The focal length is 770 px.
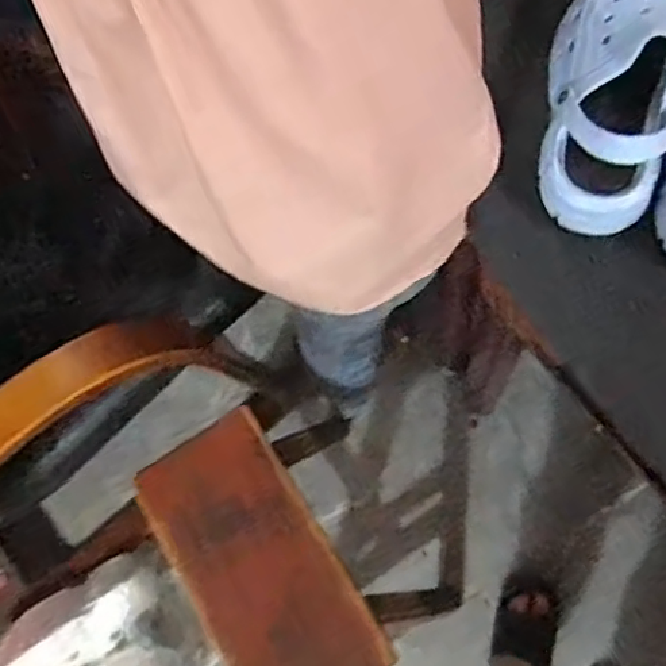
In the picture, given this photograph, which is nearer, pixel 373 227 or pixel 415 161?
pixel 415 161

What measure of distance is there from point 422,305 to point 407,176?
0.81 metres

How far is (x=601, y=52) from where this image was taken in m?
0.63

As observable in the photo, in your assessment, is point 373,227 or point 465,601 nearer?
point 373,227

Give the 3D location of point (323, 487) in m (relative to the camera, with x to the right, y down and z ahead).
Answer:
(-0.010, 0.265, 1.384)

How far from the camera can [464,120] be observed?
0.54 m

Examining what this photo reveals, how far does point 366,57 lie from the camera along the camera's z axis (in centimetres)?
42.2

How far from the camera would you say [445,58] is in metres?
0.46

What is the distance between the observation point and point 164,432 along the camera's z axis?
63.11 inches

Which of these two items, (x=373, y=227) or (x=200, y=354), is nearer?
(x=373, y=227)

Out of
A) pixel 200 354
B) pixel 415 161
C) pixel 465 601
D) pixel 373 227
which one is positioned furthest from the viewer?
pixel 465 601

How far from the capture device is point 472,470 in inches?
53.35

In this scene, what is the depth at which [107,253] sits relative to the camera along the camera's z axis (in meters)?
1.10

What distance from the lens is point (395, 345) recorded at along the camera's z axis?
1.36 metres

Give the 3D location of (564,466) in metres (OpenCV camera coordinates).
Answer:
(0.396, 0.224, 1.302)

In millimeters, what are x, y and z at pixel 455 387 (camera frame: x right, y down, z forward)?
(225, 94, 1381)

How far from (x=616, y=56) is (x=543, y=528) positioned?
2.945 ft

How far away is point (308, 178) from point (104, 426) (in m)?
0.66

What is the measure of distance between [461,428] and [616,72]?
875 mm

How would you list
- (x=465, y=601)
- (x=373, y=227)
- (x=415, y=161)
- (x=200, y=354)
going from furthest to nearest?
(x=465, y=601) → (x=200, y=354) → (x=373, y=227) → (x=415, y=161)

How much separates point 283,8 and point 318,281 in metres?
0.29

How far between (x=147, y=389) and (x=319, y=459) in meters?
0.40

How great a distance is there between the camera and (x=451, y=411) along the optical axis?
1395 mm
